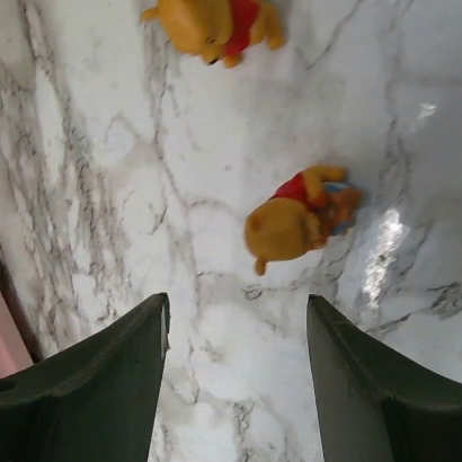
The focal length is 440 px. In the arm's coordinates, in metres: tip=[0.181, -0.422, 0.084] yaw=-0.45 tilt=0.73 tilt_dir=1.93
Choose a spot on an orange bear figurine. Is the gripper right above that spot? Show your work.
Orange bear figurine: pixel (211, 20)
Where the gripper would land: (321, 241)
Gap right in the picture ≈ -0.025 m
Gap up in the picture ≈ 0.089 m
Picture right, in the arm's axes = (cos(yaw), sin(yaw)) = (cos(-0.45), sin(-0.45)) = (0.900, -0.435)
Picture up, in the arm's axes = (-sin(yaw), cos(yaw)) = (0.435, 0.900)
Move = gap right × picture right + gap up × picture up = -0.025 × (0.900, -0.435) + 0.089 × (0.435, 0.900) = (0.016, 0.091) m
Target = tip + move = (0.181, -0.422) + (0.016, 0.091) = (0.197, -0.331) m
Distance to move = √(0.016² + 0.091²) = 0.092 m
Lined up (within 0.02 m)? 0.092 ≥ 0.02, so no
